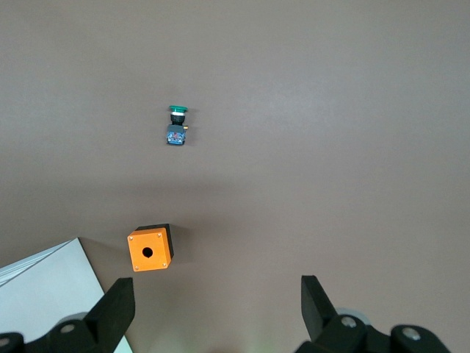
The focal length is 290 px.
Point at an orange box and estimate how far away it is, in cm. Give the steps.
Location: (150, 246)
Endpoints: (129, 250), (172, 245)
Size in the image = √((172 − 129)² + (250 − 245)²) = 43 px
Actual size ≈ 8.7 cm
Depth = focal length × actual size ÷ size in the image = 290 × 8.7 ÷ 43 = 58.7 cm
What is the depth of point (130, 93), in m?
0.596
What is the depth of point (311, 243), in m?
0.643
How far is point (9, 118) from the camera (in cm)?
60.3
